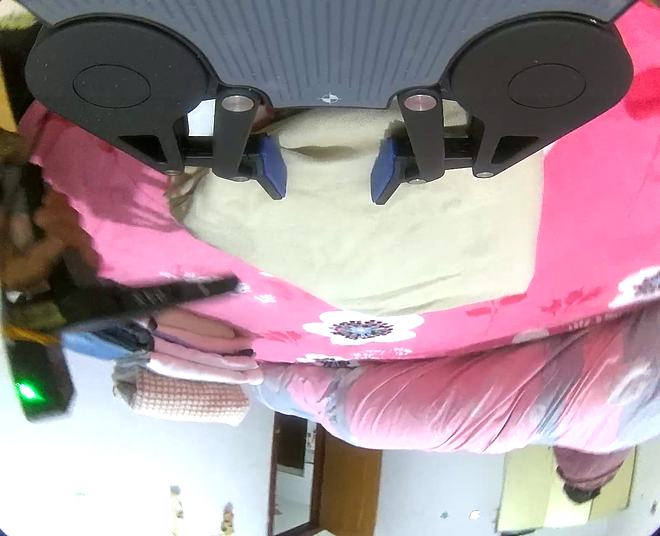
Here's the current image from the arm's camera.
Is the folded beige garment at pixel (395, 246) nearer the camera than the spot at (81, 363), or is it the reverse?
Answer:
The folded beige garment at pixel (395, 246) is in front.
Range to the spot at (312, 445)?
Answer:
I'd estimate 265.8 cm.
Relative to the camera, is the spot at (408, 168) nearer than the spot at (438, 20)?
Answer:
No.
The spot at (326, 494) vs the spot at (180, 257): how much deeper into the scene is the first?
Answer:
By about 188.0 cm.
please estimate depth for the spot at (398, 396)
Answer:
It's 72.9 cm away.
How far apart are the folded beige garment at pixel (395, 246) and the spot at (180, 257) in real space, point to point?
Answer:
Roughly 24.7 cm in a straight line.
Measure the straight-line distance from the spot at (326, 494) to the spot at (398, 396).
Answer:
Somewhere around 227.7 cm.
